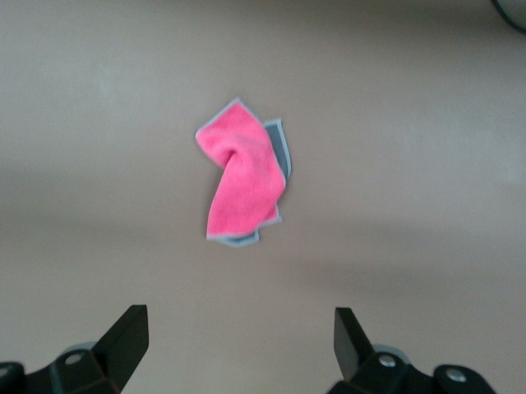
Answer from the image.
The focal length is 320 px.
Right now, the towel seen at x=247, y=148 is 34 cm from the gripper tips.
